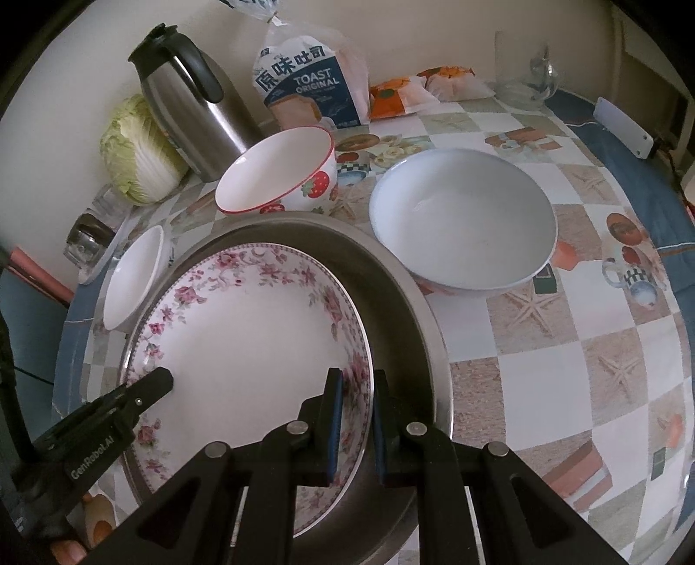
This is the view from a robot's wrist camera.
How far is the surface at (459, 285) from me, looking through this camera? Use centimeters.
12 centimeters from the camera.
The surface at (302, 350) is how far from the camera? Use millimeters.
Depth: 151 millimeters.
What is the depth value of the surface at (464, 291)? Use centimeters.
The depth is 12 centimeters.
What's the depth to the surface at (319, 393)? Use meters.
About 0.14 meters from the camera.
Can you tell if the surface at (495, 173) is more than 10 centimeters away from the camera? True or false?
true
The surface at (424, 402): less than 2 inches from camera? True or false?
false
